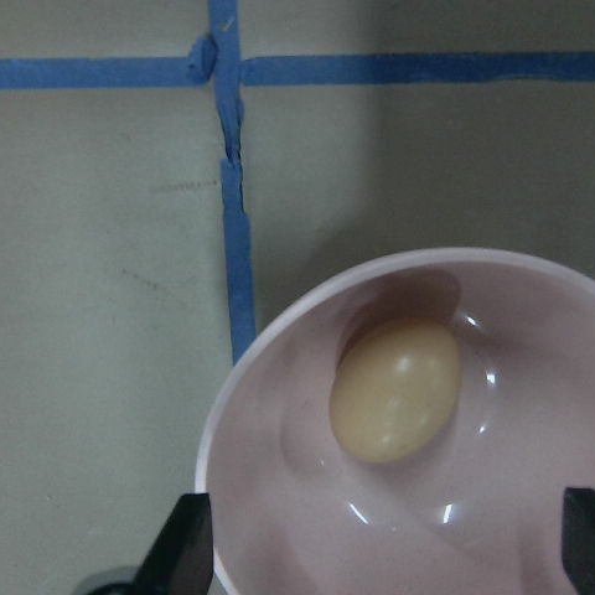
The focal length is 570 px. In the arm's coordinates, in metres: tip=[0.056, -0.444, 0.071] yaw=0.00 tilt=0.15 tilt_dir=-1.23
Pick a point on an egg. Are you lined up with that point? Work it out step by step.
Egg: at (393, 397)
Spot straight below the gripper: (369, 440)
Gap right in the image ≈ 0.008 m
Gap up in the image ≈ 0.015 m
Image right, in the arm's axes = (cos(yaw), sin(yaw)) = (cos(0.00), sin(0.00)) = (1.000, 0.000)
Image up, in the arm's axes = (-sin(yaw), cos(yaw)) = (0.000, 1.000)
Move = gap right × image right + gap up × image up = 0.008 × (1.000, 0.000) + 0.015 × (0.000, 1.000) = (0.008, 0.015) m
Target = tip + move = (0.056, -0.444) + (0.008, 0.015) = (0.064, -0.429) m
Distance to move = √(0.008² + 0.015²) = 0.017 m
Lined up (within 0.02 m)? 0.017 < 0.02, so yes
